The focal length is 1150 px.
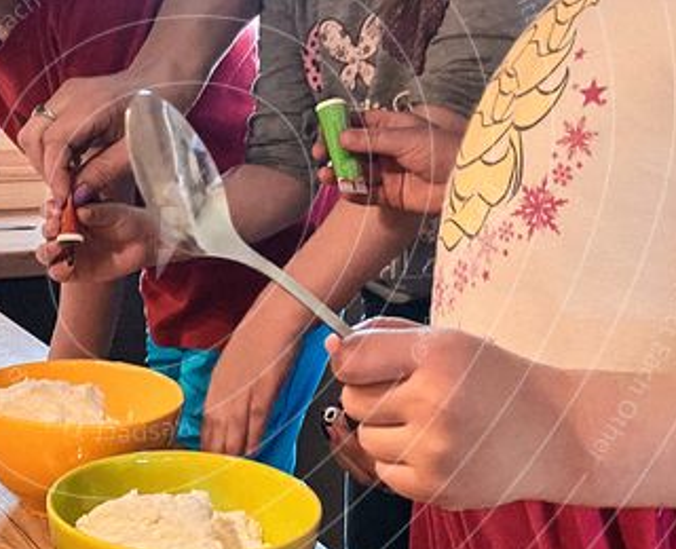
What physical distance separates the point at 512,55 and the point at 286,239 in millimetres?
199

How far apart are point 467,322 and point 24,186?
74 centimetres

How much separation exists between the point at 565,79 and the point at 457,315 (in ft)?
0.30

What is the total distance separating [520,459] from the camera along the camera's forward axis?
32 centimetres

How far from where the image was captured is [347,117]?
1.66 ft

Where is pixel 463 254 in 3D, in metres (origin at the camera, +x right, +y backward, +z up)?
(0.05, -0.43, 0.01)

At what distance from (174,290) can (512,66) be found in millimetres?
350

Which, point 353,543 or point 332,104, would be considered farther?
point 353,543

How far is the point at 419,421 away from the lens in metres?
0.31

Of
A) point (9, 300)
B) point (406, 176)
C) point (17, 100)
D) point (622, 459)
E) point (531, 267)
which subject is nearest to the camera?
point (622, 459)

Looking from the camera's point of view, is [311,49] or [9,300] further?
[9,300]

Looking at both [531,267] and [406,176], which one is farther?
[406,176]

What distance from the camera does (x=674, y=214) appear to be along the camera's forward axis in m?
0.36

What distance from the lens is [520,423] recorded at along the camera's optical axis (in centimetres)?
32

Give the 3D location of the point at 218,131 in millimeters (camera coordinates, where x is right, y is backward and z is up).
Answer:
(-69, -652, 82)

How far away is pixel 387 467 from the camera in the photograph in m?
0.32

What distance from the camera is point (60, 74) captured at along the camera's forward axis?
629 millimetres

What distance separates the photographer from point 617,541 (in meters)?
0.40

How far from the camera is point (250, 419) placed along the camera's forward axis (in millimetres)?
557

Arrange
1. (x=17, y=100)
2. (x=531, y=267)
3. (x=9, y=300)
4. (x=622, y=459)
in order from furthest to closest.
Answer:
(x=9, y=300) → (x=17, y=100) → (x=531, y=267) → (x=622, y=459)

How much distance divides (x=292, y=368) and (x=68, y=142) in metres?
0.16

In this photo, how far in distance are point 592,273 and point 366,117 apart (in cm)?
16

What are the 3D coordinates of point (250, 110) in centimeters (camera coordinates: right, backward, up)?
(-5, -64, 9)
